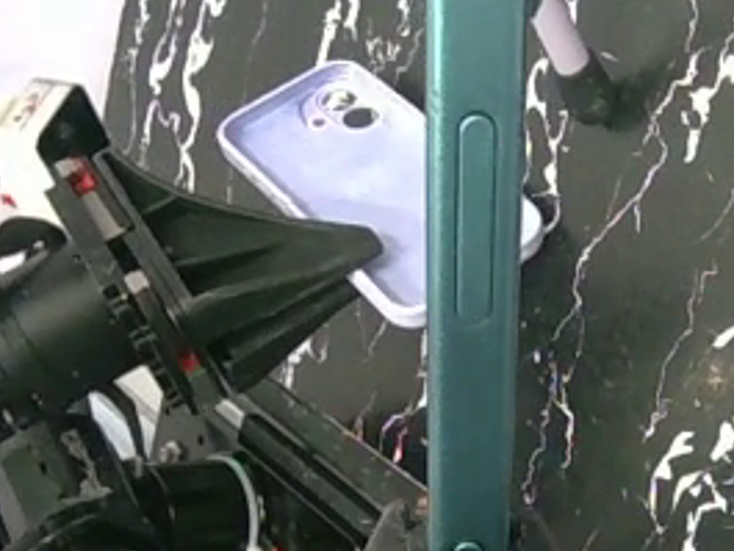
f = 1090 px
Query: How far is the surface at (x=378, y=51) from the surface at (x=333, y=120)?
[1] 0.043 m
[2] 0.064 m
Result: [1]
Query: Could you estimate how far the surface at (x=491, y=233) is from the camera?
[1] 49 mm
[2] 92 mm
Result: [2]
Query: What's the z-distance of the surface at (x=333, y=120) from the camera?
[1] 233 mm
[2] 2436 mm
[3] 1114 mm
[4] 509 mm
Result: [4]
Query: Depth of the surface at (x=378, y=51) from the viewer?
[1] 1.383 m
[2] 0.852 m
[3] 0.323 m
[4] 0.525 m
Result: [4]
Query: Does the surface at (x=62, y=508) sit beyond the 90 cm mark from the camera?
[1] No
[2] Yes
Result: [1]
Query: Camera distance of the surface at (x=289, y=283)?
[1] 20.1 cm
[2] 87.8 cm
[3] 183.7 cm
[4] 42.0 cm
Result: [4]
